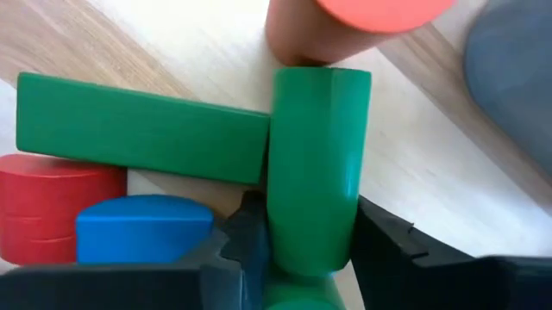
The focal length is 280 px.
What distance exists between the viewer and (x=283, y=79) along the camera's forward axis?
3.20 inches

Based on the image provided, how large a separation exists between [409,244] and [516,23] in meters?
0.072

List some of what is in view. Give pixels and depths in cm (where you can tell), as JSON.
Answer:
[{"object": "red disc", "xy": [43, 202], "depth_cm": 8.1}, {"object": "red cylinder", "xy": [346, 21]}, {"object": "green bar", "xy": [137, 129], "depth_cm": 8.4}, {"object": "green block", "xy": [315, 164], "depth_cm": 8.0}]

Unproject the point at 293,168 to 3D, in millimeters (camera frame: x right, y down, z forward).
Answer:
(4, 3, 82)

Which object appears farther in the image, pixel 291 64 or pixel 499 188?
pixel 499 188

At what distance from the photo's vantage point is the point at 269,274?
91mm

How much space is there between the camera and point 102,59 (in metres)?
0.091

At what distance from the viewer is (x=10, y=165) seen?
8.4cm

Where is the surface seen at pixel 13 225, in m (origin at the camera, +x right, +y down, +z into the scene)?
(-0.078, 0.020, 0.081)

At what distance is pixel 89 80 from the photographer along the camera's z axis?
92 millimetres

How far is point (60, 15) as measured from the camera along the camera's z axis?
8.8 centimetres

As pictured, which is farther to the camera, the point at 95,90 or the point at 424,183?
the point at 424,183

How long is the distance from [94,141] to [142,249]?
3.6 cm

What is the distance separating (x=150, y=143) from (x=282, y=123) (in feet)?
0.134

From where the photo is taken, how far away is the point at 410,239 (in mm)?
67

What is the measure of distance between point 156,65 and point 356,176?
0.246ft

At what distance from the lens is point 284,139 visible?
83 millimetres
